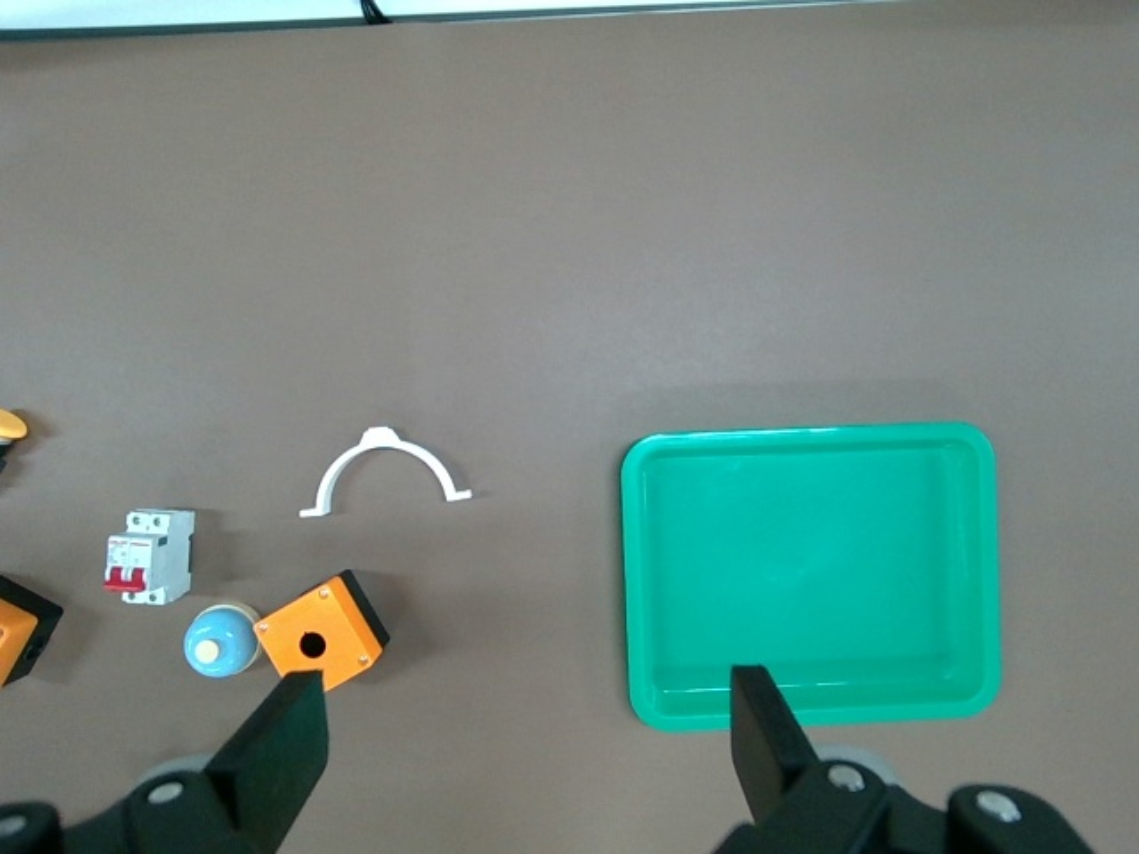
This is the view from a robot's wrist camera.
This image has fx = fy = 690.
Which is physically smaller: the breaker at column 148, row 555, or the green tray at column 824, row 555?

breaker

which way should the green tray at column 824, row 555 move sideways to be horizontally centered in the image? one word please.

left

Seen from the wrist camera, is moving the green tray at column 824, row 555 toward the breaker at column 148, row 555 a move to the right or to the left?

left

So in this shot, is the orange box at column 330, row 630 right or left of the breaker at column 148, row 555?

right

